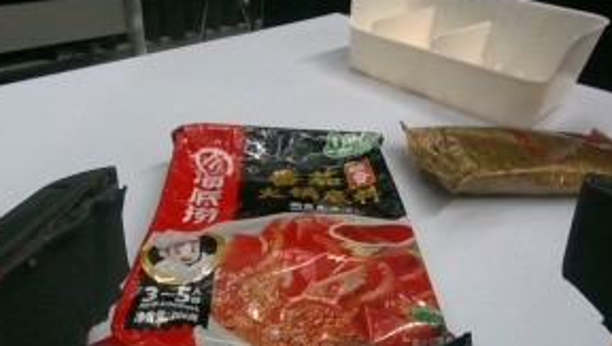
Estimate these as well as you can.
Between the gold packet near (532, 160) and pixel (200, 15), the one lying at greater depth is pixel (200, 15).
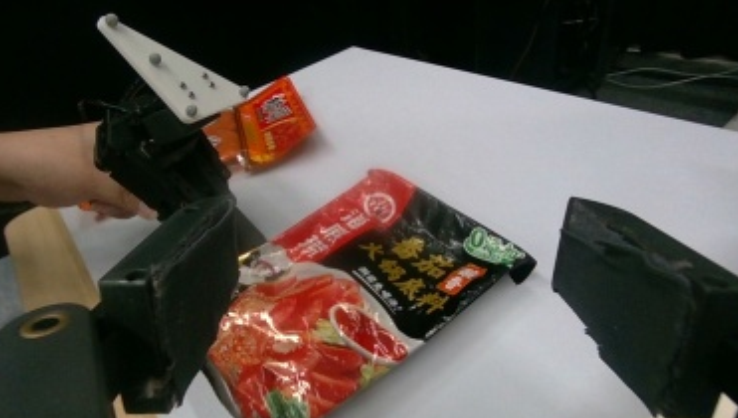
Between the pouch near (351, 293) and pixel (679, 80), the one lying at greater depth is pixel (679, 80).
